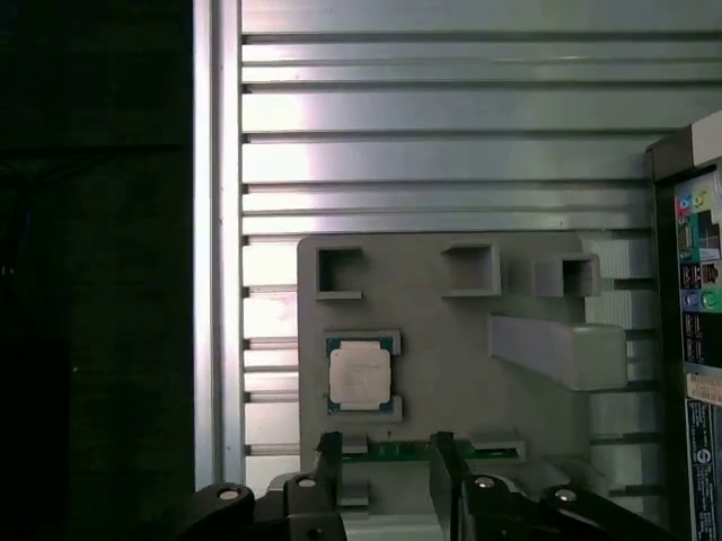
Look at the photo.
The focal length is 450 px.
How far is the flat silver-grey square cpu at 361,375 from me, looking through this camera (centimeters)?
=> 31.8 cm
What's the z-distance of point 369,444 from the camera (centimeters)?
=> 32.6 cm
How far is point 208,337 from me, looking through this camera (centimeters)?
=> 33.8 cm
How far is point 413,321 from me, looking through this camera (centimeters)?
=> 33.6 cm
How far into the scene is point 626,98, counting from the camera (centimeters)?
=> 35.2 cm
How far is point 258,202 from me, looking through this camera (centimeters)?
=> 34.6 cm
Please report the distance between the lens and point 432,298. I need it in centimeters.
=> 33.7 cm
